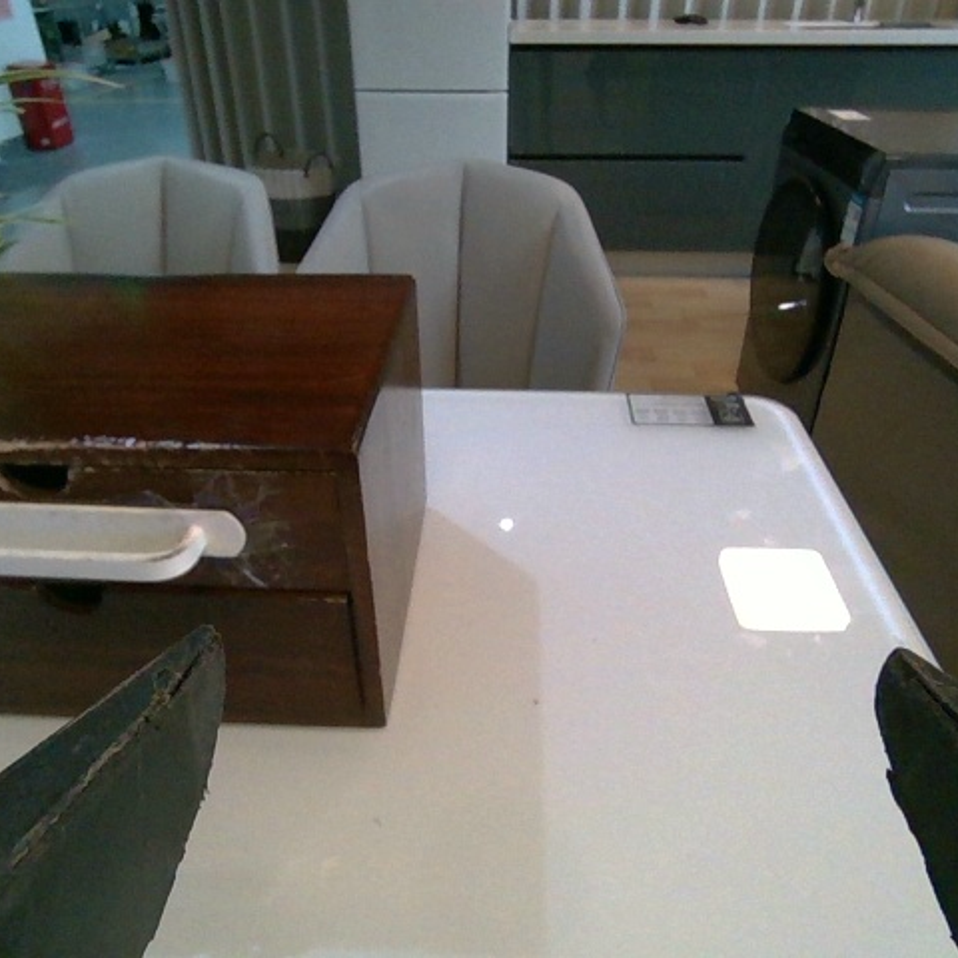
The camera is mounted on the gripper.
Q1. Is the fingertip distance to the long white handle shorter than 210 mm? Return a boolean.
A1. False

